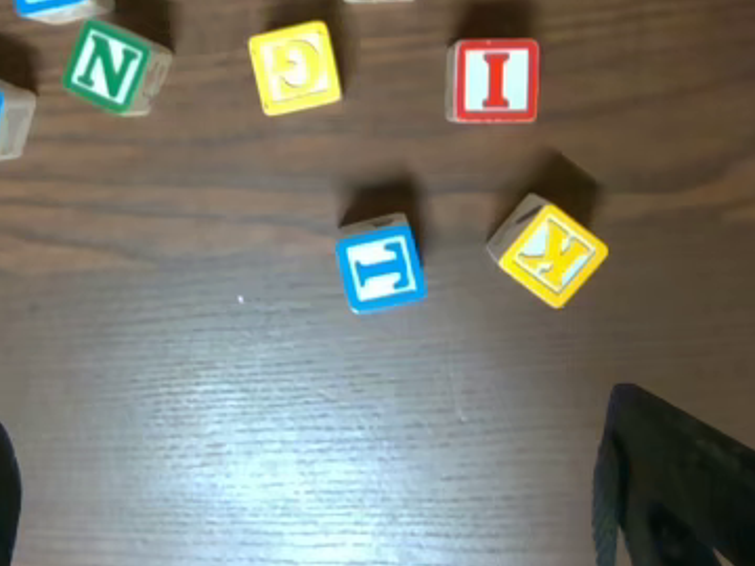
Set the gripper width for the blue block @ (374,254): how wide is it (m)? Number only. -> 0.031
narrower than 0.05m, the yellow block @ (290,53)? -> yes
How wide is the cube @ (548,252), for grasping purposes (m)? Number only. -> 0.036
